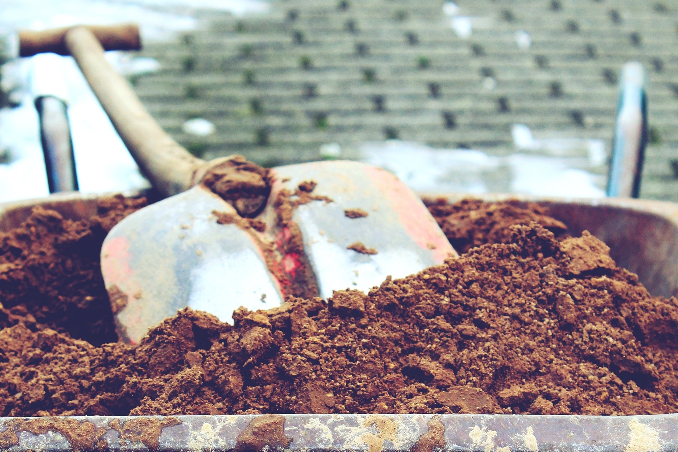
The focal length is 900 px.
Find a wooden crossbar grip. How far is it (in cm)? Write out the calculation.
Position in the image: (59, 47)
Opposite edges: (19, 42), (138, 36)
Apparent size = √((138 − 19)² + (42 − 36)²) = 119 px
Actual size ≈ 13.5 cm
Depth = focal length × actual size ÷ apparent size = 900 × 13.5 ÷ 119 = 102.1 cm
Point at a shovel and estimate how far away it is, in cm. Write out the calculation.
Position in the image: (236, 247)
Opposite edges: (135, 212), (453, 255)
Apparent size = √((453 − 135)² + (255 − 212)²) = 321 px
Actual size ≈ 25.1 cm
Depth = focal length × actual size ÷ apparent size = 900 × 25.1 ÷ 321 = 70.4 cm
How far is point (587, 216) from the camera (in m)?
0.792
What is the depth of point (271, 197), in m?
0.744
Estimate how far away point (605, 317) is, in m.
0.594
